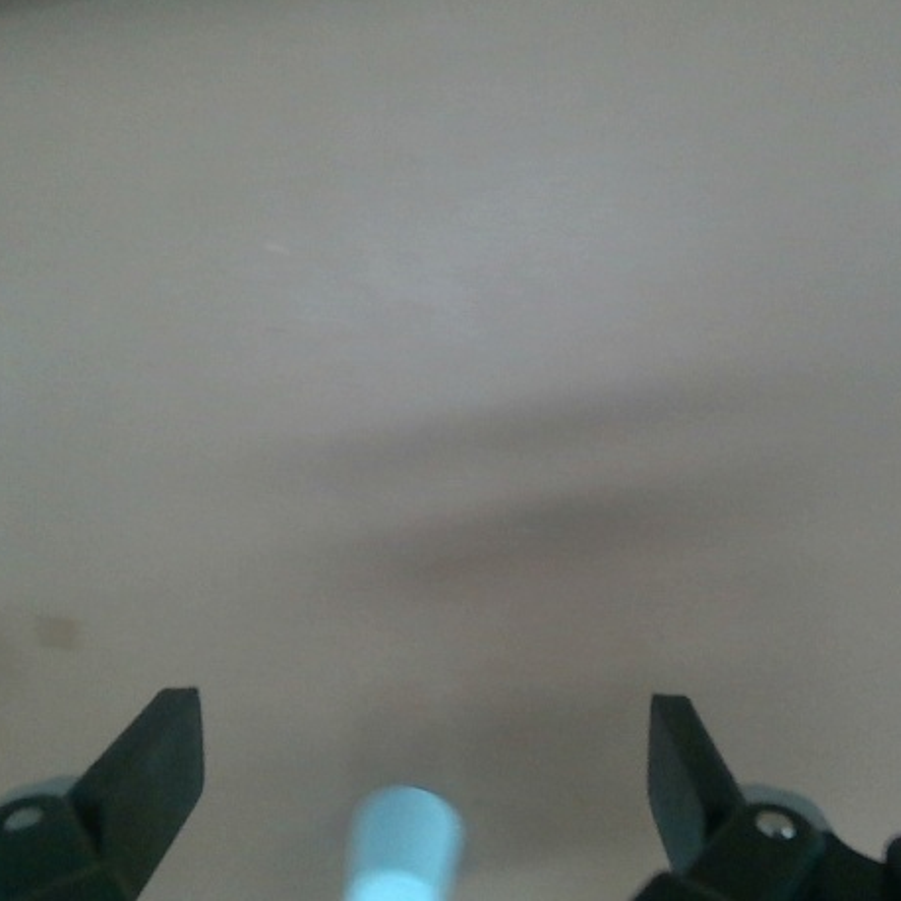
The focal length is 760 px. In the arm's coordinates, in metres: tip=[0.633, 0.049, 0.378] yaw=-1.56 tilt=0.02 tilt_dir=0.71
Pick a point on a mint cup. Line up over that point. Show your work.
Mint cup: at (406, 833)
Spot straight below the gripper: (470, 462)
Gap right in the picture: about -0.049 m
Gap up in the picture: about -0.257 m
Picture right, in the arm's axes = (cos(yaw), sin(yaw)) = (cos(-1.56), sin(-1.56)) = (0.011, -1.000)
Picture up, in the arm's axes = (-sin(yaw), cos(yaw)) = (1.000, 0.011)
Move = gap right * picture right + gap up * picture up = -0.049 * (0.011, -1.000) + (-0.257) * (1.000, 0.011) = (-0.258, 0.046) m
Goal = tip + move = (0.633, 0.049) + (-0.258, 0.046) = (0.375, 0.095) m
Distance to move = sqrt((-0.258)^2 + 0.046^2) = 0.262 m
Lined up already (within 0.02 m)? 0.262 >= 0.02, so no
